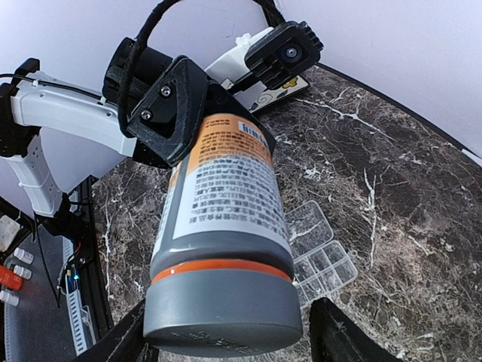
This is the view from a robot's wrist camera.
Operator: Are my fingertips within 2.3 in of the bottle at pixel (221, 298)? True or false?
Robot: true
